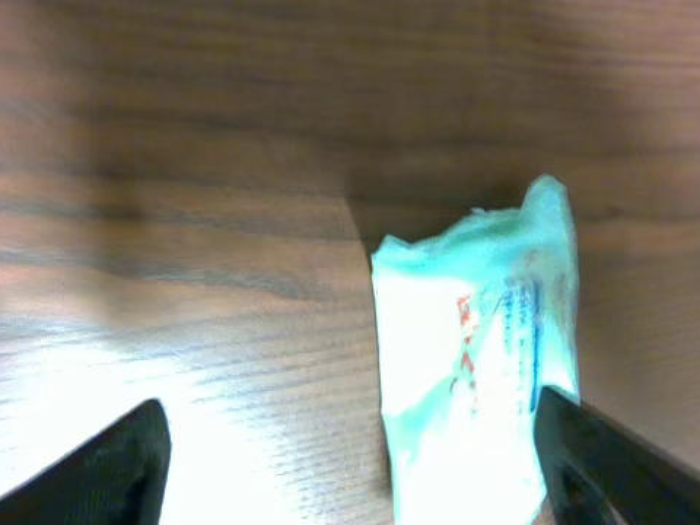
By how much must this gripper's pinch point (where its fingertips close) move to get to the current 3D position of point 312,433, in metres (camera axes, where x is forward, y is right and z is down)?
(0.069, -0.011, 0.025)

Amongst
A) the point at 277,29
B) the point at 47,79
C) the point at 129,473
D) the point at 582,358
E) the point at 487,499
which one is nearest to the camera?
the point at 129,473

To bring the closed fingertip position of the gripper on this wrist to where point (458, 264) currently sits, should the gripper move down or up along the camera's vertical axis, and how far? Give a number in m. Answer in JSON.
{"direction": "up", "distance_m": 0.034}

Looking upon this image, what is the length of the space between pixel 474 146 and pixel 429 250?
0.045m

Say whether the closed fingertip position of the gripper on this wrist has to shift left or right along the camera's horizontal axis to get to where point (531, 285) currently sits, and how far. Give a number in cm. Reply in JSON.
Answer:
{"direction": "right", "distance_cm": 6.1}

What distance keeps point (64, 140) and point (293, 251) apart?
0.239 feet

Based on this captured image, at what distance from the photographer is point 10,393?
0.130 meters

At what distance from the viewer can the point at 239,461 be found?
0.510ft

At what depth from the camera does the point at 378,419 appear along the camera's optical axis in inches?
6.79

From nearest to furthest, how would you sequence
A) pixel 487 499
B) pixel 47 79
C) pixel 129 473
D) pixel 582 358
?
pixel 129 473 → pixel 47 79 → pixel 487 499 → pixel 582 358

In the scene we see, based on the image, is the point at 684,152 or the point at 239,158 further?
the point at 684,152

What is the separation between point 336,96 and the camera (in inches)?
6.12

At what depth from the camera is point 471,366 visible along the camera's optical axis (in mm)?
160

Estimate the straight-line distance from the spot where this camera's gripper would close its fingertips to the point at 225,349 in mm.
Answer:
67

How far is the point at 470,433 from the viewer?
0.536 feet

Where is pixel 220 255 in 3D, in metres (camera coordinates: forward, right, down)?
(0.147, -0.040, -0.002)

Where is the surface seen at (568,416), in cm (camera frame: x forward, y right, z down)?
(8.5, 3.9, 2.7)

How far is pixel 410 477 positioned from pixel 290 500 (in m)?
0.043

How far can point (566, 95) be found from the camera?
0.189m

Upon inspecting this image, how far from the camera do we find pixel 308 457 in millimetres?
164

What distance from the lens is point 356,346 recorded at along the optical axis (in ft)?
0.546

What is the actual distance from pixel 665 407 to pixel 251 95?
233 mm

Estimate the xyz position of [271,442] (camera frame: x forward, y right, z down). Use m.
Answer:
(0.159, -0.026, 0.061)

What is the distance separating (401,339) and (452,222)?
4.7 cm

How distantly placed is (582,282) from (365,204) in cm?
10.5

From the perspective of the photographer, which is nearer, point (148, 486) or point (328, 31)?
point (148, 486)
